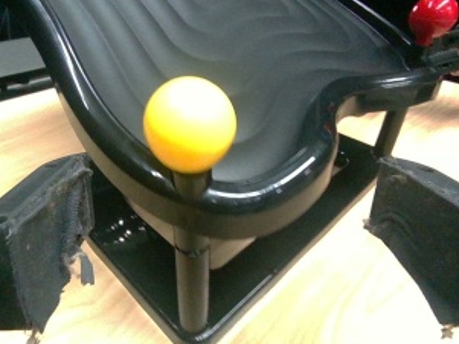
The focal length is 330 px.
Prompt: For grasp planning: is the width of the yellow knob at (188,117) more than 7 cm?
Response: no

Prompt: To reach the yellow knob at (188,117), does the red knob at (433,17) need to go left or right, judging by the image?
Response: left

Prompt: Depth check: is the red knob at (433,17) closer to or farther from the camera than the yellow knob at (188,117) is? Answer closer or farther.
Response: farther

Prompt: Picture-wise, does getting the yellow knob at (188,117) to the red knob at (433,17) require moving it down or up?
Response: up

